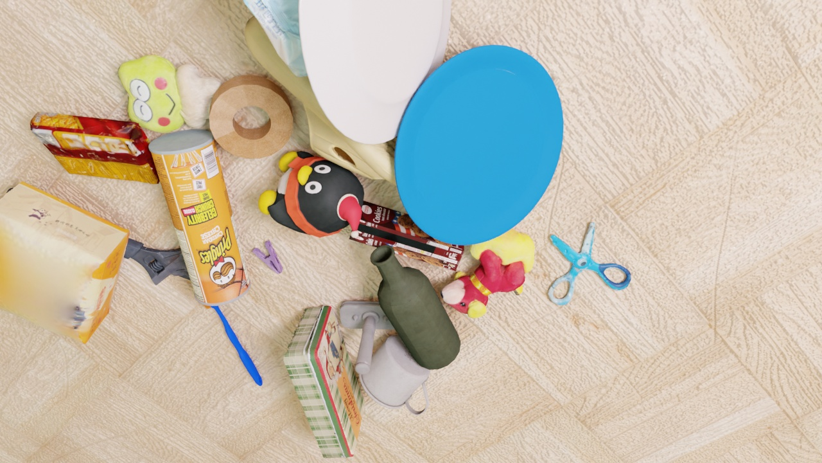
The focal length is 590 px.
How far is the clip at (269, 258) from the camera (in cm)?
80.6
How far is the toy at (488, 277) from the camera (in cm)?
77.7
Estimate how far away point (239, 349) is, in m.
0.877
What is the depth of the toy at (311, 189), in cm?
70.0
